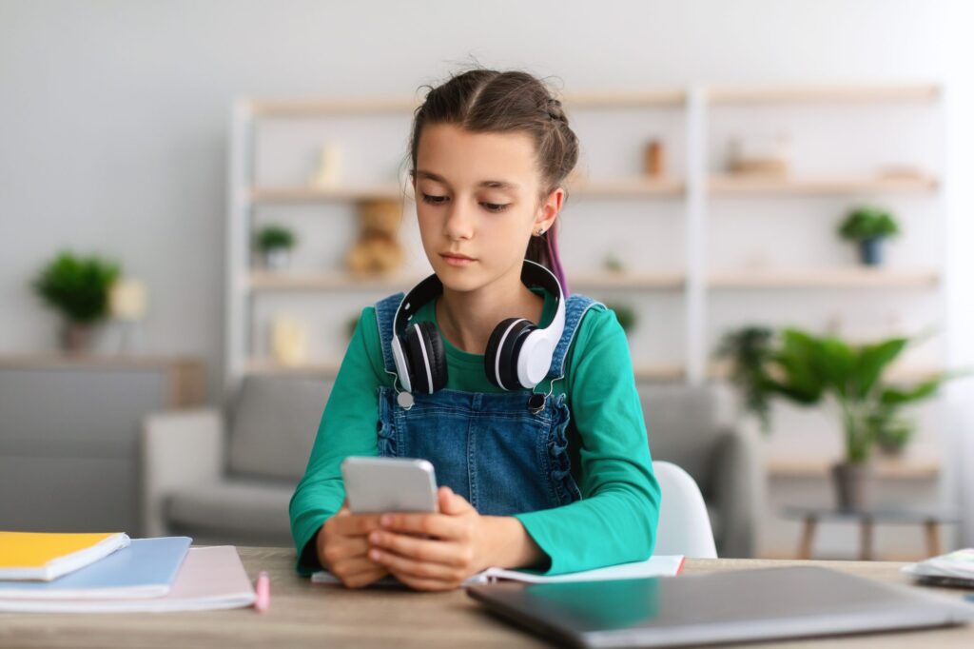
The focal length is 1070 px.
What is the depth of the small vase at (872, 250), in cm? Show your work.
Opposite edges: (871, 237), (871, 266)
Actual size parallel to the image plane ≈ 12.8 cm
Size in pixels = 266 − 237 = 29 px
Distance from the camera = focal length × actual size / size in pixels = 1070 × 12.8 / 29 = 472.3 cm
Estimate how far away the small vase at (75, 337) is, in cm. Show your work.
Opposite edges: (61, 335), (95, 335)
Actual size parallel to the image plane ≈ 16.4 cm
Size in pixels = 95 − 61 = 34 px
Distance from the camera = focal length × actual size / size in pixels = 1070 × 16.4 / 34 = 516.1 cm
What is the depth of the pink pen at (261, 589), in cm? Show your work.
Opposite edges: (264, 571), (261, 612)
Actual size parallel to the image plane ≈ 3.0 cm
Size in pixels = √((264 − 261)² + (612 − 571)²) = 41 px
Distance from the camera = focal length × actual size / size in pixels = 1070 × 3.0 / 41 = 78.3 cm
